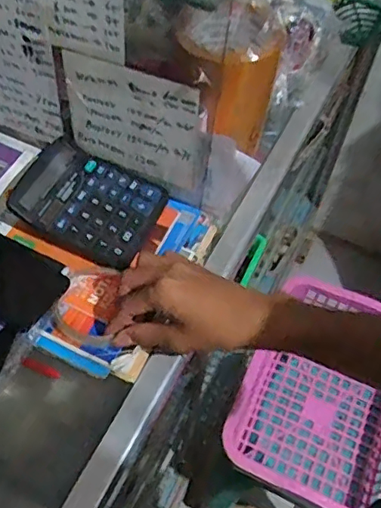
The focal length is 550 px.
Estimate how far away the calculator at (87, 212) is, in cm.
60.0
